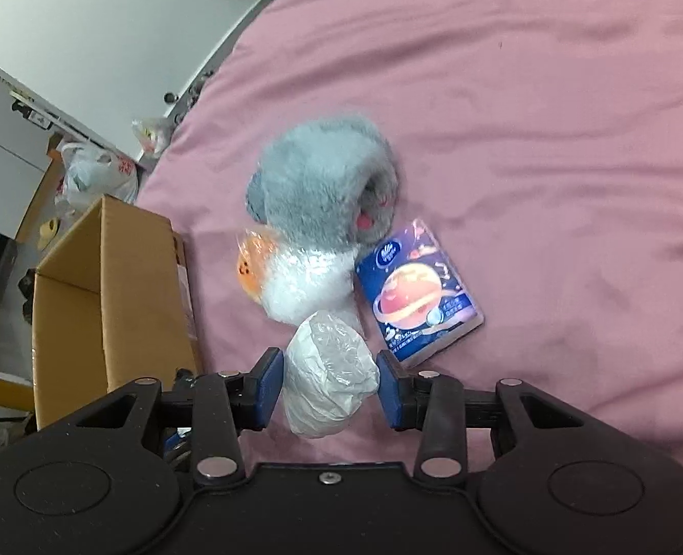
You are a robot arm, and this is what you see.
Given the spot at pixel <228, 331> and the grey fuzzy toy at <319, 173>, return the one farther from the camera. The spot at pixel <228, 331>
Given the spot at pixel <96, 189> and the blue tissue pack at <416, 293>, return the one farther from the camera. The spot at pixel <96, 189>
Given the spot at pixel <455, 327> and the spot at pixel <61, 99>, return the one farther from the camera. The spot at pixel <61, 99>
